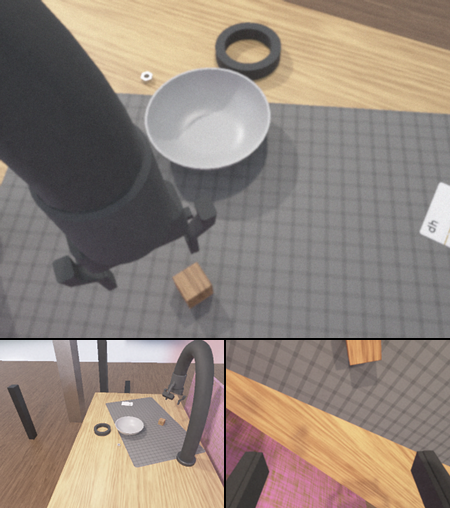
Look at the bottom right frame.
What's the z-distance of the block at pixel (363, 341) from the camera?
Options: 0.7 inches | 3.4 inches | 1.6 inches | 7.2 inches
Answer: 7.2 inches
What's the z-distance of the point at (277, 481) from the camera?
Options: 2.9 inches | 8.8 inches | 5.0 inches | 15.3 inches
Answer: 15.3 inches
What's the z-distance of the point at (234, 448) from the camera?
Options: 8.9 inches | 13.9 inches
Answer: 13.9 inches
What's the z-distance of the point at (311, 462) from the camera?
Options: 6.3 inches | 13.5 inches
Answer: 13.5 inches
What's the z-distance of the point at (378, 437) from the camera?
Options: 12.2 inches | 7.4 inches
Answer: 12.2 inches
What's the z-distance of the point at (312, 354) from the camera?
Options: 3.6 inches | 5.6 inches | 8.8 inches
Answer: 8.8 inches
